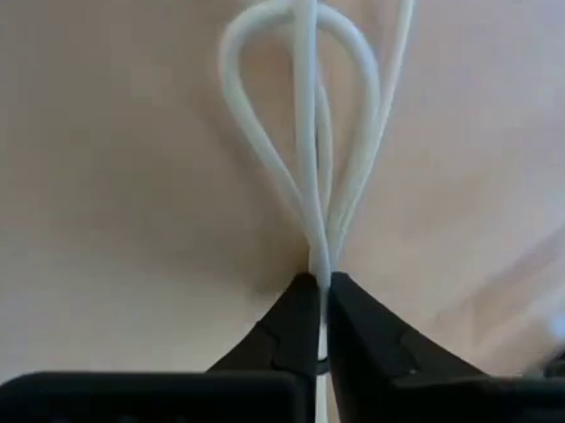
Q: Please tell me the depth of the point at (55, 363) as seen from the camera. In centimetres, please. Format: JSON
A: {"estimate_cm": 8.8}
Q: Please tell me the depth of the point at (281, 343) as seen from the camera. In centimetres, please. Format: JSON
A: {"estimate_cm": 6.7}
Q: Could you check which is nearer to the camera, the point at (303, 124) or the point at (41, 67)? Format: JSON
A: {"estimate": "point at (41, 67)"}
Q: How far away does the point at (37, 252) sit from the point where this was shot? In centimetres, please. Format: JSON
A: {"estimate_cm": 7.6}
Q: Find the distance between the point at (274, 296) and the camera. In centimetres, please. Format: JSON
A: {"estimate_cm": 10.8}
Q: Tell me the distance from the viewpoint to the point at (407, 226). In centimetres, please. Format: JSON
A: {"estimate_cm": 12.0}
